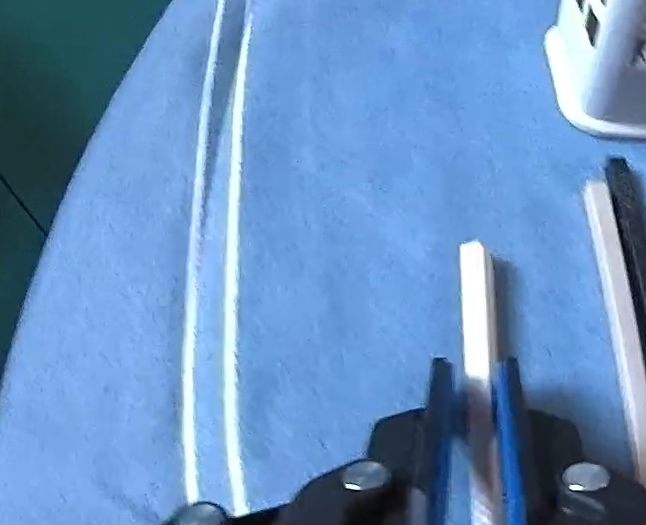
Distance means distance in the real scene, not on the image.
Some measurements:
The vector from the spot at column 324, row 469 to the spot at column 554, row 240 has a length of 0.093 meters.
The vector from the spot at column 529, row 89 to the spot at column 112, row 5 has a length of 0.678 meters.
The vector from the spot at column 352, row 293 to the spot at column 510, row 299 has a length of 0.044 meters.
